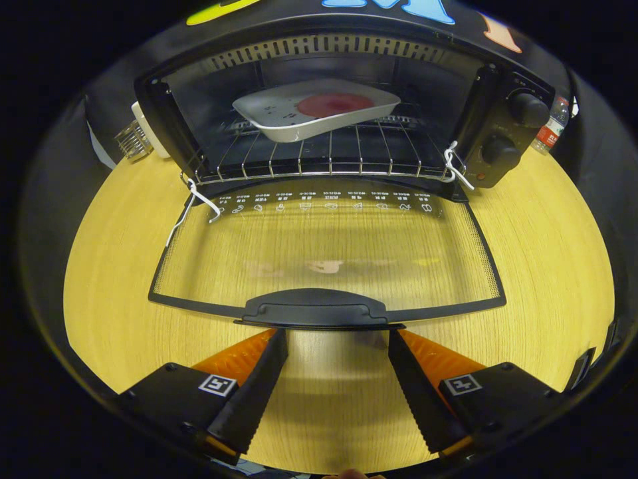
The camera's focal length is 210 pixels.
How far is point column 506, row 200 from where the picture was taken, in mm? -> 193 mm
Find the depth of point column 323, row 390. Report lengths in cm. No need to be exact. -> 11 cm
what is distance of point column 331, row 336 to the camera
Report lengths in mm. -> 139 mm
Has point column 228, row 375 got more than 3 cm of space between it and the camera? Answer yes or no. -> yes
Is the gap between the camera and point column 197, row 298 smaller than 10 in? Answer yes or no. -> yes
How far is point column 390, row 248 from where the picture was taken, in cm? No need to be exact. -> 17 cm
